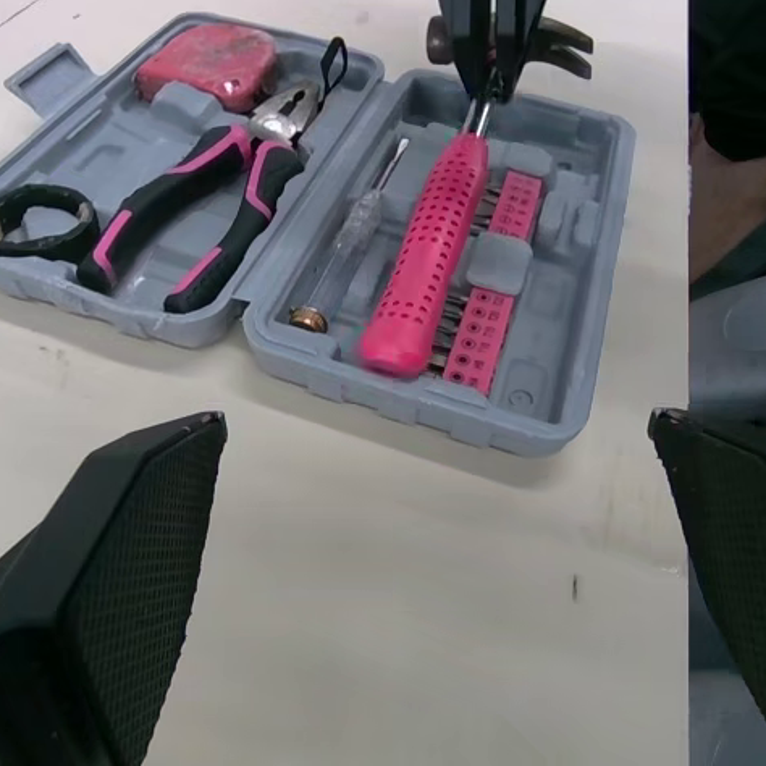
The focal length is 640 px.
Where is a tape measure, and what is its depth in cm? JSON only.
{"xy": [207, 57], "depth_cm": 31.3}
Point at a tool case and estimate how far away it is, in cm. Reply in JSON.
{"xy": [425, 408], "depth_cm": 20.5}
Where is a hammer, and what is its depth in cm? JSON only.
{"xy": [432, 233], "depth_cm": 23.7}
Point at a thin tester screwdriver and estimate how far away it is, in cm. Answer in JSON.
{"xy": [353, 233], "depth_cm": 25.2}
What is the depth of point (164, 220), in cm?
25.7
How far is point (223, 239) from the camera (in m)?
0.24
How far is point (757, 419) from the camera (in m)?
0.37
